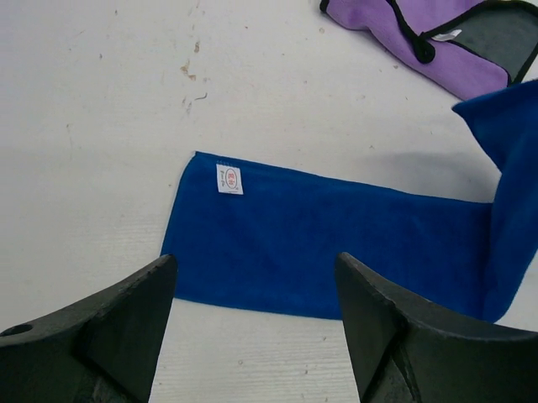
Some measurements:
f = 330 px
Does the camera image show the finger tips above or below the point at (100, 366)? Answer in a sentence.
The finger tips appear above the point at (100, 366) in the camera image.
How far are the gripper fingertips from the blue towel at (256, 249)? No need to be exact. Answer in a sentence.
The blue towel at (256, 249) lies roughly 19 centimetres from the fingertips.
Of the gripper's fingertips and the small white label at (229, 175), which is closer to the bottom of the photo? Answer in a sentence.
The gripper's fingertips are closer to the bottom edge than the small white label at (229, 175).
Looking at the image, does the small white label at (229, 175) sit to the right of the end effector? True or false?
false
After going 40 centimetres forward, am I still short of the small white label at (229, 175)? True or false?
false
